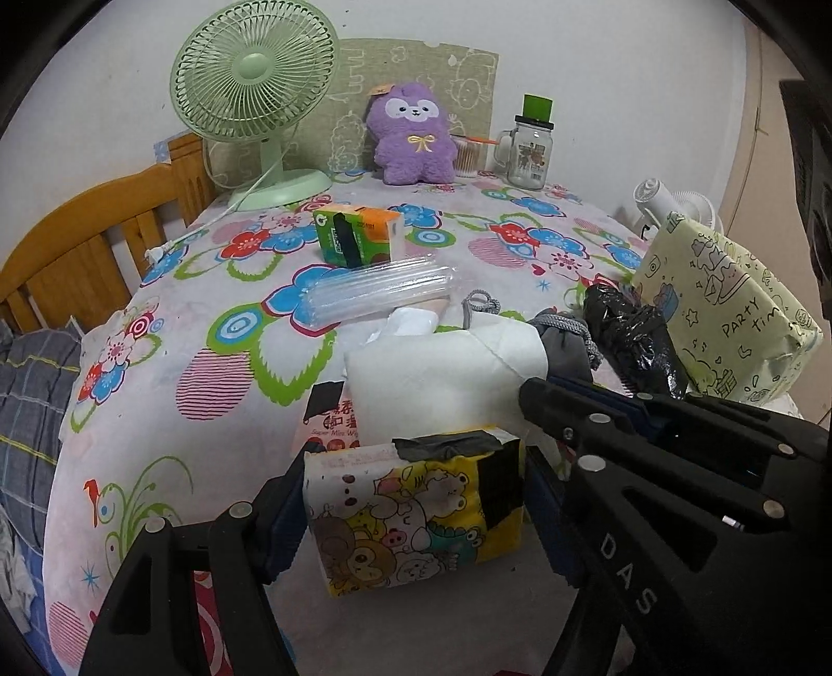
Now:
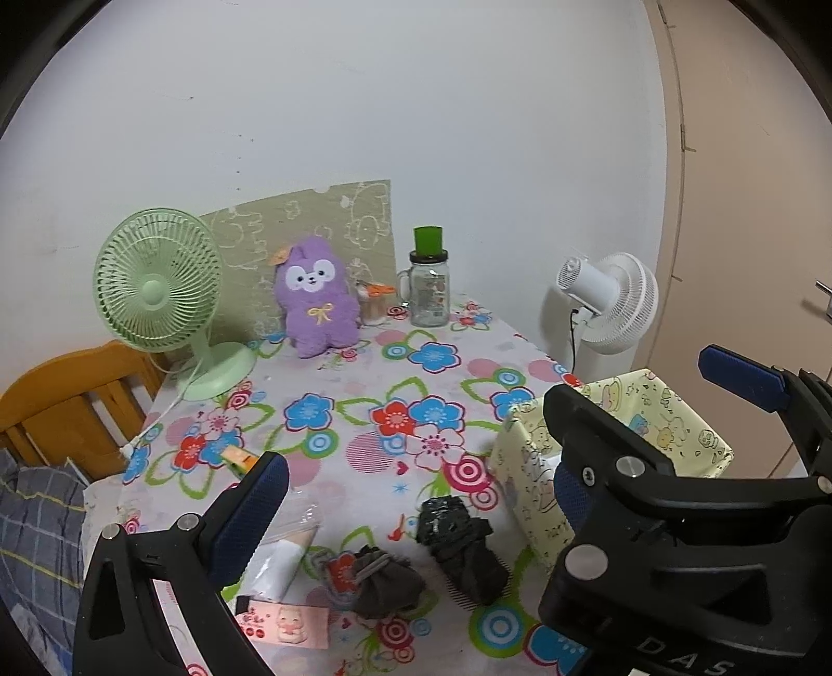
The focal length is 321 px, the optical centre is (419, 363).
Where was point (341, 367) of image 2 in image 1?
[439, 194]
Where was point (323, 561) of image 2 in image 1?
hidden
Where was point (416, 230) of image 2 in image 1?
[526, 96]
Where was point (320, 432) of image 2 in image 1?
[429, 230]
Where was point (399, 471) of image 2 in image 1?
[536, 272]
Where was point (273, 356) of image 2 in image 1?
[353, 183]
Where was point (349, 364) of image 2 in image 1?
[448, 193]
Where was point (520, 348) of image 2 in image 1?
[615, 225]
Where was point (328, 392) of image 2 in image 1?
[431, 206]
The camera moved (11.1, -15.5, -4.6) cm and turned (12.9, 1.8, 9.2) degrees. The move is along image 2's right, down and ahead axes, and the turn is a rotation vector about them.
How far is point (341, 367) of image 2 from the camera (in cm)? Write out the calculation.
In image 1: (439, 194)
Lens distortion: too large to triangulate
Estimated depth ≈ 51.5 cm
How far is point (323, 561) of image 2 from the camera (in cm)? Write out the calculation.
In image 1: hidden, so can't triangulate
Estimated depth ≈ 24.5 cm
